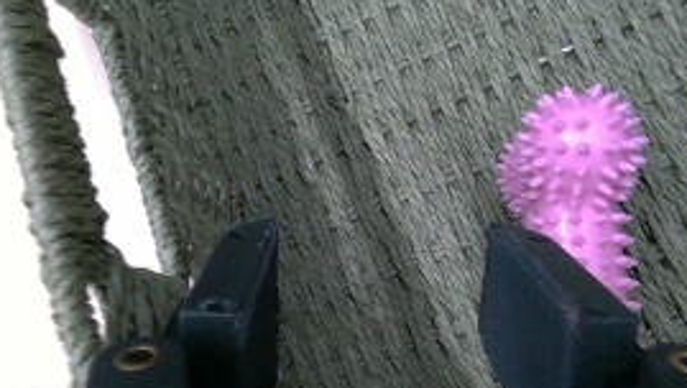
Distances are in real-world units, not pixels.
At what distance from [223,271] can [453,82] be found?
15.2 cm

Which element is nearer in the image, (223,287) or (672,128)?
(223,287)

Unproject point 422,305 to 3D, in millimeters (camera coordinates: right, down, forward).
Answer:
(28, 40, 198)

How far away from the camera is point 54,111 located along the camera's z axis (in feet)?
0.366

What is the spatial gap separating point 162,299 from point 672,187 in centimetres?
17.2

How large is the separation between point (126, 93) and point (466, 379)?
144mm

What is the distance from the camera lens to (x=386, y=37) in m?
0.221

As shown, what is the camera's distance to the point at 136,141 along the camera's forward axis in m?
0.153

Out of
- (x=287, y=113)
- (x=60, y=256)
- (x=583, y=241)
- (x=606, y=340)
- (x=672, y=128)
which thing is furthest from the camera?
(x=287, y=113)

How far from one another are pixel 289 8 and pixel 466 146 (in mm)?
93

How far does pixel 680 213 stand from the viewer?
0.616 ft

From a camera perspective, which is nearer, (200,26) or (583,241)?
(583,241)

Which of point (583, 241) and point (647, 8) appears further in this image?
point (647, 8)

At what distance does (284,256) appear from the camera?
8.33 inches

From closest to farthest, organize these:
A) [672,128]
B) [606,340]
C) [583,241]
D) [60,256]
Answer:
[606,340] → [60,256] → [583,241] → [672,128]

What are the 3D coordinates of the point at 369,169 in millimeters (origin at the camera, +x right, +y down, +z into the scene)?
(9, -9, 212)

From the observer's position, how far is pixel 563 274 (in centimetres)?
8.0

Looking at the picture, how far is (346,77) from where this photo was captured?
0.725ft

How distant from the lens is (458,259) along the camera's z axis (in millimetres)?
199

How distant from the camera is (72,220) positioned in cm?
10.2

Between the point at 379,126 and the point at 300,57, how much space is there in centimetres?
4.5

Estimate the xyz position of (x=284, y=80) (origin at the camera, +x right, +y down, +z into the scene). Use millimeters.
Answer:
(-24, -46, 226)
